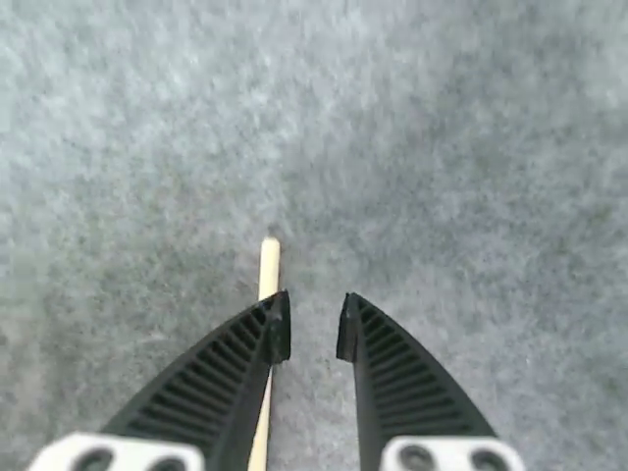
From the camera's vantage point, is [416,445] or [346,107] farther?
[346,107]

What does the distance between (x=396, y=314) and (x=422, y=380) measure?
48 millimetres

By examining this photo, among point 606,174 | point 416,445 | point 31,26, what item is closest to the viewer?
point 416,445

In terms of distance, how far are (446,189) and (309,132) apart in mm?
47

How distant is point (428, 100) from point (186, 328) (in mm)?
110

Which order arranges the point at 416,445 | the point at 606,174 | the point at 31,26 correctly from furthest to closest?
the point at 31,26, the point at 606,174, the point at 416,445

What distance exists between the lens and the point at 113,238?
0.512 feet

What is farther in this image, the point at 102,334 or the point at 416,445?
the point at 102,334

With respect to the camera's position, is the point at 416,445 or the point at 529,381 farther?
the point at 529,381

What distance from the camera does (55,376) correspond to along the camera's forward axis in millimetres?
164

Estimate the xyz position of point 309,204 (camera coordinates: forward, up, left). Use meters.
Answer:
(0.144, 0.010, 0.004)

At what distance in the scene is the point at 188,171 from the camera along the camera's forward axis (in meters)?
0.15

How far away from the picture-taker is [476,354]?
139 millimetres

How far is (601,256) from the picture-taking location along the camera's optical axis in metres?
0.13

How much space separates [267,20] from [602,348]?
14.4 cm

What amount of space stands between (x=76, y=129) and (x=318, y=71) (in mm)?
87

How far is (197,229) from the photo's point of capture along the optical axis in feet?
0.49

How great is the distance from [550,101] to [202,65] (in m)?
0.11

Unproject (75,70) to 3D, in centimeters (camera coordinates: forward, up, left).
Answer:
(15.4, 5.7, 8.6)

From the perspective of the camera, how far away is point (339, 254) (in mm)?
144

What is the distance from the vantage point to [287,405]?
0.15m

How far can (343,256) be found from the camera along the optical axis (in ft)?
0.47

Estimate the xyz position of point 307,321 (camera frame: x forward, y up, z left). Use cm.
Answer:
(14.7, -2.9, 0.5)
